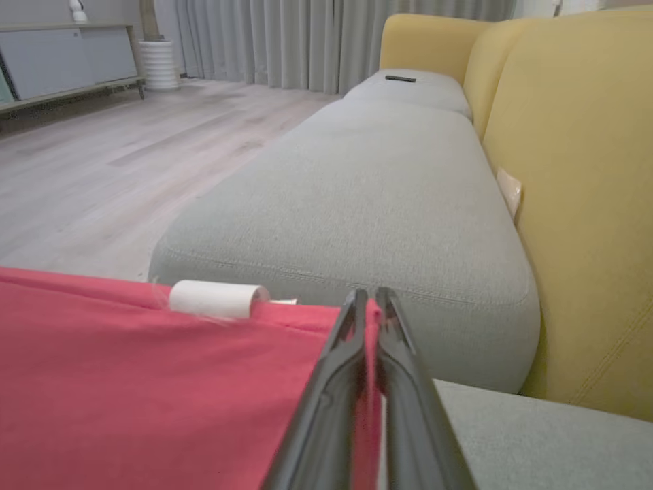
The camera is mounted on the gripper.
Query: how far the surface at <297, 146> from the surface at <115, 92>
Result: The segment joining the surface at <297, 146> and the surface at <115, 92> has a length of 2.99 m.
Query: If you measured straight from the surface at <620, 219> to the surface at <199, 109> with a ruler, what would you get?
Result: The distance separating the surface at <620, 219> and the surface at <199, 109> is roughly 2.77 m.
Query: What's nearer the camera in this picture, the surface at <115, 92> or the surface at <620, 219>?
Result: Of the surface at <115, 92> and the surface at <620, 219>, the camera is closer to the surface at <620, 219>.
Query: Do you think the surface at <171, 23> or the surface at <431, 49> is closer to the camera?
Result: Between the surface at <431, 49> and the surface at <171, 23>, the nearer to the camera turns out to be the surface at <431, 49>.
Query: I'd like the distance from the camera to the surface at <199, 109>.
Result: The distance from the camera to the surface at <199, 109> is 2.62 m.
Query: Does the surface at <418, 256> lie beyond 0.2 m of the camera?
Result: yes
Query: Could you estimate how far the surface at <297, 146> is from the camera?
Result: The camera sees the surface at <297, 146> at a depth of 0.76 m.
